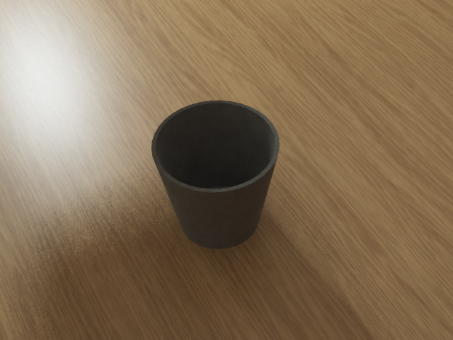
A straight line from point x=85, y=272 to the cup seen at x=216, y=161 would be 13.3 centimeters long.
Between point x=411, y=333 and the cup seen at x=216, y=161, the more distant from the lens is the cup seen at x=216, y=161.
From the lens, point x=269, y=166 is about 48.9 centimeters away.
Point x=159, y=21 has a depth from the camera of 74.4 centimeters.
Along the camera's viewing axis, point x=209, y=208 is 49.4 centimeters out.
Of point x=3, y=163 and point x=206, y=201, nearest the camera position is point x=206, y=201.
